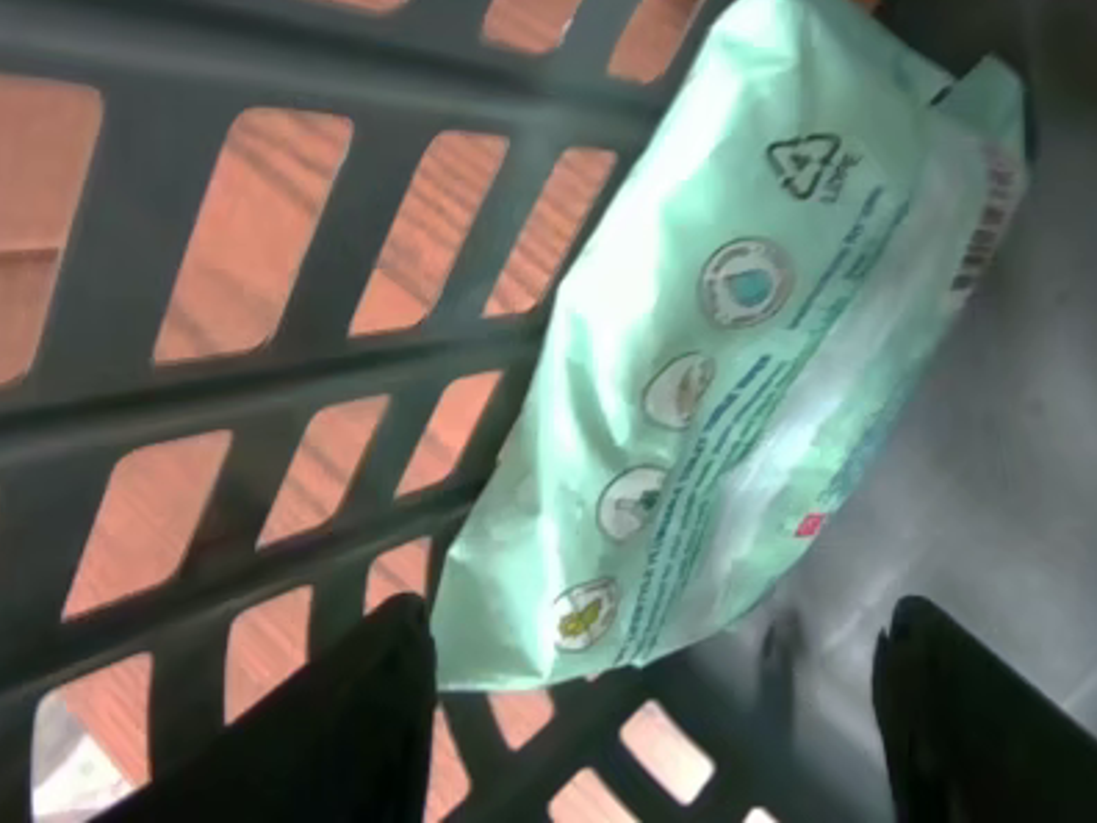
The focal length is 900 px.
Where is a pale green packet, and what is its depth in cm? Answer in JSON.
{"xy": [768, 281], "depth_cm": 12.1}
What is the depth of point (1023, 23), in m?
0.154
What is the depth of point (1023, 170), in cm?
14.9
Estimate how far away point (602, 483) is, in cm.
12.9
